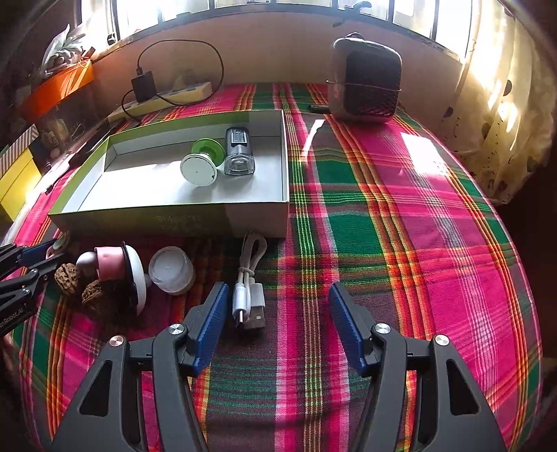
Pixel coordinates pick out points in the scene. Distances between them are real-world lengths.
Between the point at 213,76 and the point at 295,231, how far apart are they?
0.494 metres

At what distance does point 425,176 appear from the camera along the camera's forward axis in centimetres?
20.4

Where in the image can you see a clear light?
(238, 153)

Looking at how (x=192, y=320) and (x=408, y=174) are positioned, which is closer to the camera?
(x=192, y=320)

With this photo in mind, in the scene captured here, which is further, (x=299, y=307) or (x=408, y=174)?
(x=408, y=174)

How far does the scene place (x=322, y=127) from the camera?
25.9 centimetres

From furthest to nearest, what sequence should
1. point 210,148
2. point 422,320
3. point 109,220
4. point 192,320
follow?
point 210,148, point 109,220, point 422,320, point 192,320

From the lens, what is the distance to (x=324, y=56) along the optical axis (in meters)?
0.369

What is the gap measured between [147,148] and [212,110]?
13.4 centimetres

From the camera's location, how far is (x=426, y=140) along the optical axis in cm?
27.0

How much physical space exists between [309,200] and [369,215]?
5.1 centimetres

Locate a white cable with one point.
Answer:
(248,285)

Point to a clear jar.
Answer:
[171, 270]

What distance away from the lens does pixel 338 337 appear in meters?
0.109

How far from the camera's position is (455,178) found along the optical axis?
0.686 ft

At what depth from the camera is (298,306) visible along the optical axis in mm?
121

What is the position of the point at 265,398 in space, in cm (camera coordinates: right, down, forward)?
(-0.6, 8.8, 8.8)

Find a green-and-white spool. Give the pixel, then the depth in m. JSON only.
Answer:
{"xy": [202, 162], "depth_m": 0.161}

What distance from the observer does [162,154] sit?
220 millimetres

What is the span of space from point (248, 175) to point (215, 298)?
0.417 feet

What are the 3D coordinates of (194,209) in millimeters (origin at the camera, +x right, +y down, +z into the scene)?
(-51, -14, 125)
